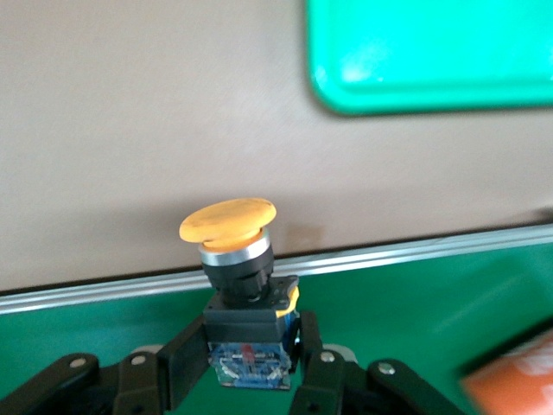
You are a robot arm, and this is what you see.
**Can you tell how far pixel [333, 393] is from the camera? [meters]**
~0.091 meters.

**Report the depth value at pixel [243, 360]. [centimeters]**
~13.9 centimeters.

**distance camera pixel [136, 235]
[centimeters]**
~25.1 centimeters.

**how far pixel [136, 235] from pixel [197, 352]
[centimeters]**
~14.4 centimeters.

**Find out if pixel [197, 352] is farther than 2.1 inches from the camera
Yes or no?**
Yes.

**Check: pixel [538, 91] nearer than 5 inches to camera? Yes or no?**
No.

